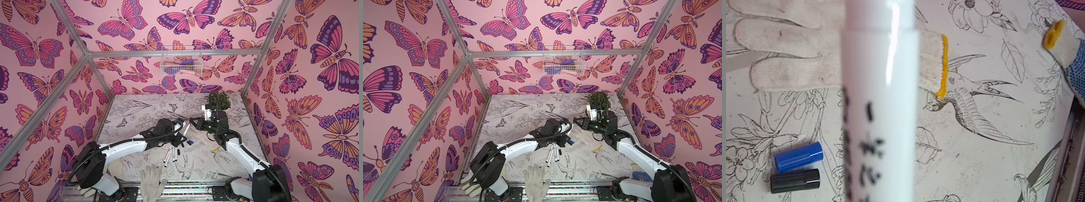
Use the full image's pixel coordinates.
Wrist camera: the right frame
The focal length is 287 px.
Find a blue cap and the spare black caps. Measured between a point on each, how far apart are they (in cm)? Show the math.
Blue cap: at (797, 155), depth ≈ 21.1 cm
Spare black caps: at (795, 181), depth ≈ 20.5 cm
Gap across the image ≈ 1.6 cm
Depth gap = 21.1 − 20.5 = 0.6 cm
Distance = √(gap across the image² + depth gap²) = √(1.6² + 0.6²) = 1.7 cm
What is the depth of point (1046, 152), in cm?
34.5
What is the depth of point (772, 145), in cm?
21.8
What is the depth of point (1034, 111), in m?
0.360
